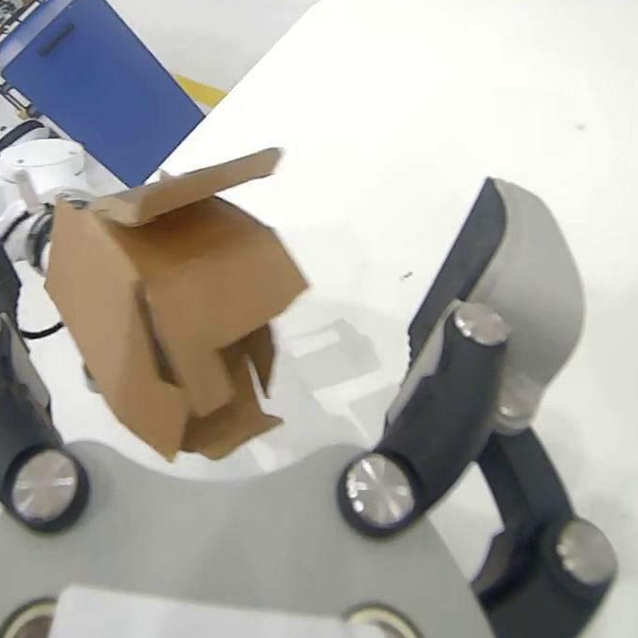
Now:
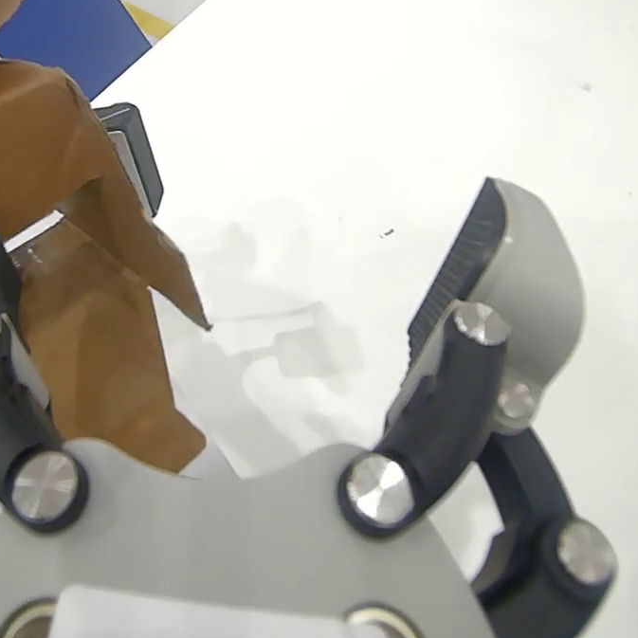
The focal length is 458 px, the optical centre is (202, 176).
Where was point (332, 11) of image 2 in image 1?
[349, 82]
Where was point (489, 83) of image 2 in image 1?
[488, 136]
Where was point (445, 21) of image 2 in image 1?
[448, 82]
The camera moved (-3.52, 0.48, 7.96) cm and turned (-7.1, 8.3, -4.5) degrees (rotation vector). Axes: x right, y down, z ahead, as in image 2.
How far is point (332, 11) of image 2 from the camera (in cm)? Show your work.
Same point in image 1: (349, 82)
Lens distortion: small
Corrected for the turn = (349, 82) rotated by (7.1, -8.3, 4.5) degrees = (291, 35)
Shift in x = 291 − 332 = -41 px
Pixels from centre = 291 − 202 = 89 px
Depth = (focal length × move right − pixels from centre × move ahead) ÷ shift = (458 × (-3.52) − 89 × 7.96) ÷ (-41) = (-1612.16 − 708.44) ÷ (-41) = -2320.6 ÷ (-41) = 56.6 cm
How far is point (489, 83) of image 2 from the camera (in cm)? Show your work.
Same point in image 1: (488, 136)
Lens distortion: small
Corrected for the turn = (488, 136) rotated by (7.1, -8.3, 4.5) degrees = (411, 102)
Shift in x = 411 − 489 = -78 px
Pixels from centre = 411 − 202 = 209 px
Depth = (focal length × move right − pixels from centre × move ahead) ÷ shift = (458 × (-3.52) − 209 × 7.96) ÷ (-78) = (-1612.16 − 1663.64) ÷ (-78) = -3275.8 ÷ (-78) = 42.0 cm
